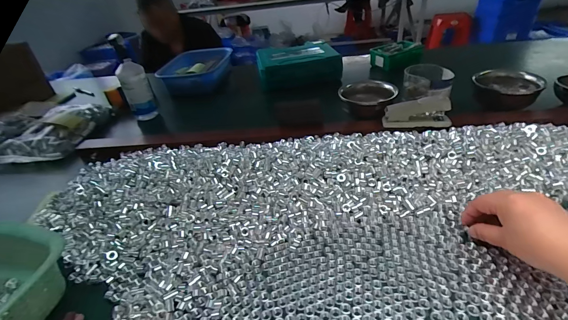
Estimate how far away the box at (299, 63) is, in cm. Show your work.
Endpoints: (258, 70), (342, 58)
Physical size ≈ 27.5 cm
Size in the image = sqrt((342 - 258)^2 + (70 - 58)^2) = 85 px
Focal length ≈ 290 px
Depth = focal length * physical size / size in the image = 290 * 27.5 / 85 = 93.8 cm
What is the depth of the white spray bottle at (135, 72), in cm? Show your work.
Endpoints: (111, 33), (151, 119)
Physical size ≈ 25.3 cm
Size in the image = sqrt((151 - 111)^2 + (119 - 33)^2) = 95 px
Depth = focal length * physical size / size in the image = 290 * 25.3 / 95 = 77.2 cm
